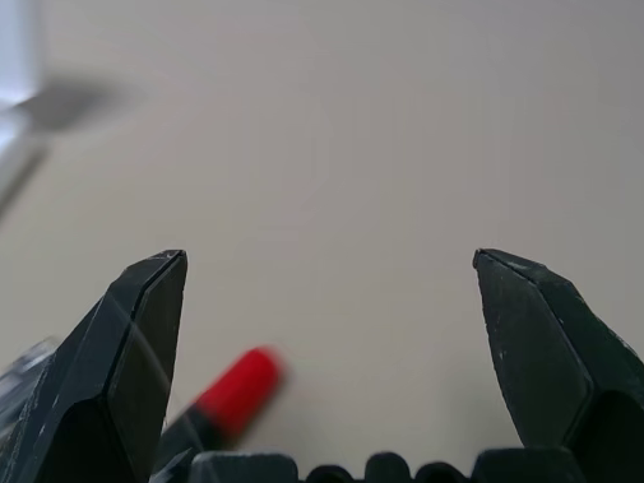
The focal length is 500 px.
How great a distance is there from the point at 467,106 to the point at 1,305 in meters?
0.293

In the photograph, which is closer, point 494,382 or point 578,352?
point 578,352

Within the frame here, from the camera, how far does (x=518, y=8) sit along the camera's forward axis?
18.44 inches

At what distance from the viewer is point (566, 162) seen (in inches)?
12.30

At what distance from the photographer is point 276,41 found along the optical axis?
36.4cm

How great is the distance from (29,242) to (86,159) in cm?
5.9

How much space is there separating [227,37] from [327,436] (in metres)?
0.291

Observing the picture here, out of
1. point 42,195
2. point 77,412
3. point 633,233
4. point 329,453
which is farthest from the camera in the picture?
point 633,233

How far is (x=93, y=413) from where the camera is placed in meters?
0.076

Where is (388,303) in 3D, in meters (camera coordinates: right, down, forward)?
(0.028, 0.027, 0.221)

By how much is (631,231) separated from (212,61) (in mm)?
272

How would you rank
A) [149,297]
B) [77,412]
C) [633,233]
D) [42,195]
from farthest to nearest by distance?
[633,233] > [42,195] > [149,297] > [77,412]

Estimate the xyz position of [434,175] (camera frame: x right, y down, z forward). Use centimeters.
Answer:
(6.2, -3.7, 28.5)

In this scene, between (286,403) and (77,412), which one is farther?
(286,403)

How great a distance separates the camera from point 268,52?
1.153 feet

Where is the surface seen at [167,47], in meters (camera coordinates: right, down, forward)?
(-0.106, -0.134, 0.338)

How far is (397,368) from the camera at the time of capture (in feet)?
0.659

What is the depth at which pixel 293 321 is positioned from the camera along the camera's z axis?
208mm

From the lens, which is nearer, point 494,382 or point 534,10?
point 494,382

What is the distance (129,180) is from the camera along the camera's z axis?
24.9cm

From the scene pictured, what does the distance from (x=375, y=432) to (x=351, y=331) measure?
0.137 ft

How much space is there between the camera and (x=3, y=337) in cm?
18.3

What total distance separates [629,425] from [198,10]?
393 millimetres
